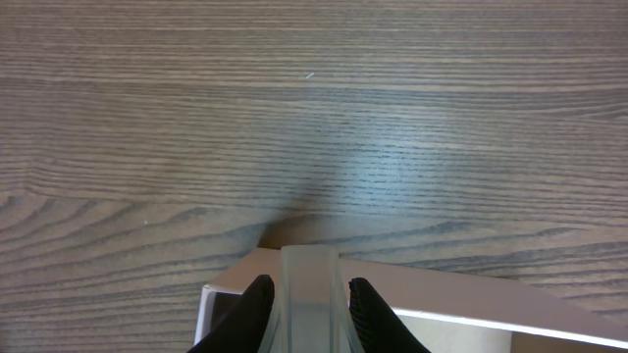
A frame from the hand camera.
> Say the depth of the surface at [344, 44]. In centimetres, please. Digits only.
23.6
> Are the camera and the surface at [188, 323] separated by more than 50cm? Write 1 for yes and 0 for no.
0
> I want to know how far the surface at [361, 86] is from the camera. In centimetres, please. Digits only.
23.4
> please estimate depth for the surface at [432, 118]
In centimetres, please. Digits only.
23.0
